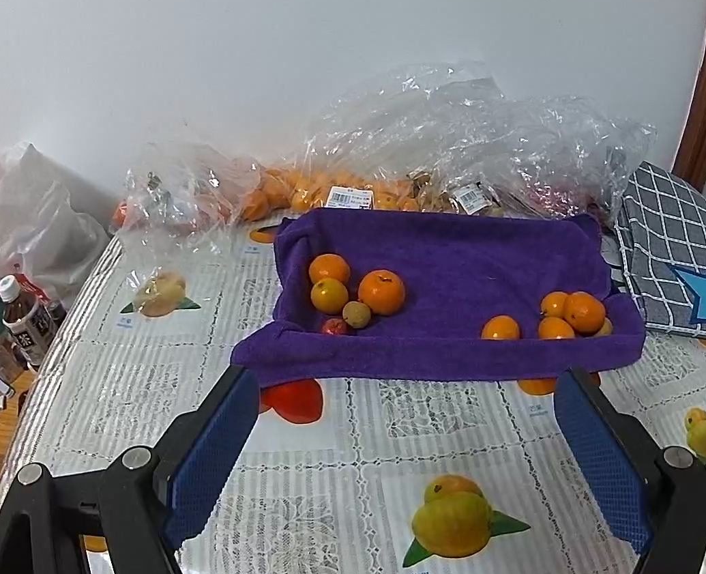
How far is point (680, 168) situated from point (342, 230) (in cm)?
66.8

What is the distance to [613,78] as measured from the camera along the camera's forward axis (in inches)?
20.41

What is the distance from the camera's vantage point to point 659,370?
32.1 cm

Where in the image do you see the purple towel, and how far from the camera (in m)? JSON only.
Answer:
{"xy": [454, 261], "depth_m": 0.457}

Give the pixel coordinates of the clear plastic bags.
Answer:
[414,165]

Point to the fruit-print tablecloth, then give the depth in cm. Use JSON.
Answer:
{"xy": [345, 466], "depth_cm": 27.4}

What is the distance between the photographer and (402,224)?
47.8cm

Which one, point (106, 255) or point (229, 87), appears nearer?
point (106, 255)

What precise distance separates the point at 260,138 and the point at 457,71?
11.80 inches

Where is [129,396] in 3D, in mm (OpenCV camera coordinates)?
(-191, 94, 311)

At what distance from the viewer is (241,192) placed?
1.618 ft

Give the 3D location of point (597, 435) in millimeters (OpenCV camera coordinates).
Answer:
(55, 36, 80)

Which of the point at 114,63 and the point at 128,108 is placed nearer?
the point at 114,63

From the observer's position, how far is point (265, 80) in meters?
0.523

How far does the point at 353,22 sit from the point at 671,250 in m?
0.525

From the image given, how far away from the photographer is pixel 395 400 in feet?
1.051

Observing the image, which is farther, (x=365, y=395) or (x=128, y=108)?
(x=128, y=108)

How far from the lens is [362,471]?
27.1 centimetres

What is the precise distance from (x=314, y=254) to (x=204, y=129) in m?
0.294

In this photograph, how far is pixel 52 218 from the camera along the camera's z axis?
1.543ft
